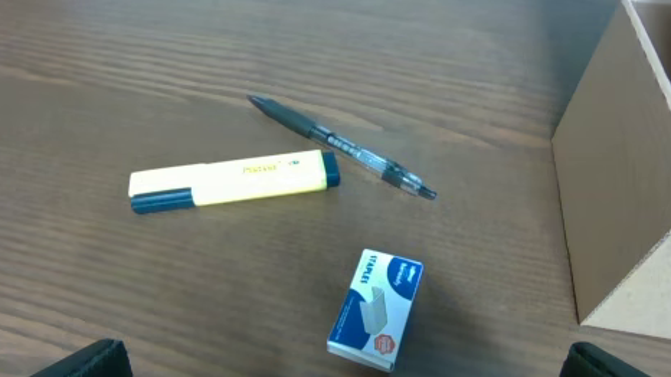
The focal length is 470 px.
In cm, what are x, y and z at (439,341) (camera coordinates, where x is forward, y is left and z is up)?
(21.8, -4.9, -7.2)

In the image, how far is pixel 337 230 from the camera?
0.258 m

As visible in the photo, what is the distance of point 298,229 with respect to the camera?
0.259 m

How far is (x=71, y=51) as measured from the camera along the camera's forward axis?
365 millimetres

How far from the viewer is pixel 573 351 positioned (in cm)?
9.1

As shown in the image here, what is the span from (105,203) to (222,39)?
6.78 inches

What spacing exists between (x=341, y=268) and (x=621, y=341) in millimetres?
140

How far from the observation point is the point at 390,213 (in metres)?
0.267

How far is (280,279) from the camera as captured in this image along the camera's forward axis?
0.782 ft

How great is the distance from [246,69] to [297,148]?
0.305 ft

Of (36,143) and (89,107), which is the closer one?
(36,143)

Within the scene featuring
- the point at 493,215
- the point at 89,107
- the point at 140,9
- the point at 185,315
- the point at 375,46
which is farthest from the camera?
the point at 140,9

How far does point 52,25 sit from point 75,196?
199 millimetres

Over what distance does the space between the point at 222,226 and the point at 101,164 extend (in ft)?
0.305

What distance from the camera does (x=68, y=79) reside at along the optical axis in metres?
0.341

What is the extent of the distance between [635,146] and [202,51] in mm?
300

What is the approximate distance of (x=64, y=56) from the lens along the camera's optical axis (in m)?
0.359

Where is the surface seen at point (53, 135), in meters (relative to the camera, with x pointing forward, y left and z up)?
(0.303, 0.182, 0.034)

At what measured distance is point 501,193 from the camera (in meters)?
0.278

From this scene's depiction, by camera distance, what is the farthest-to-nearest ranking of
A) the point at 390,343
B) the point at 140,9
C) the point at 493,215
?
1. the point at 140,9
2. the point at 493,215
3. the point at 390,343

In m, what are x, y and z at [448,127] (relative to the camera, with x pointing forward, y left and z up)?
(0.314, -0.076, 0.041)

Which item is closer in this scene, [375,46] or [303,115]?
[303,115]

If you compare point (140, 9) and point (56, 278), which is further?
point (140, 9)
